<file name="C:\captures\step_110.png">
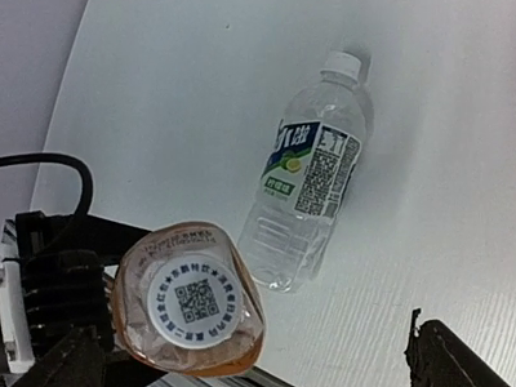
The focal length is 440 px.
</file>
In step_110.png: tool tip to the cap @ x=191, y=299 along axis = 3.8 centimetres
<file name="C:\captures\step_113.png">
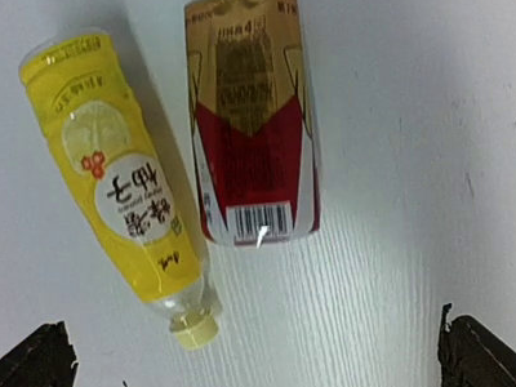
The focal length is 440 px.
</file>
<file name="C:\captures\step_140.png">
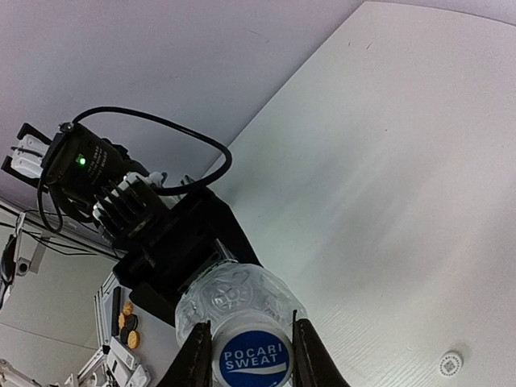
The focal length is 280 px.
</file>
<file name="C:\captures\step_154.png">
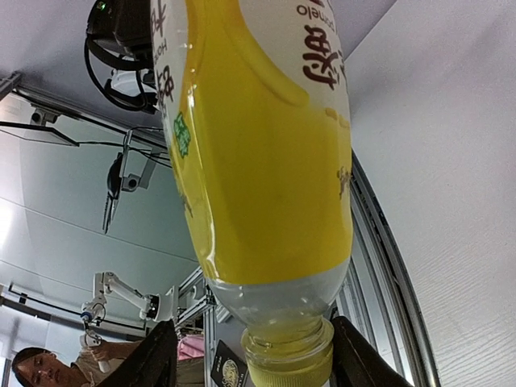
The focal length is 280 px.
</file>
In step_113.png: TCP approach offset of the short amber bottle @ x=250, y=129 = 14.3 centimetres
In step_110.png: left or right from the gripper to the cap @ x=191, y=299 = left
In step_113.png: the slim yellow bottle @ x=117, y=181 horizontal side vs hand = left
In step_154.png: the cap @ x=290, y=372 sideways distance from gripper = 1.2 centimetres to the right
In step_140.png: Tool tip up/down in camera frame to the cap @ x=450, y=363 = down
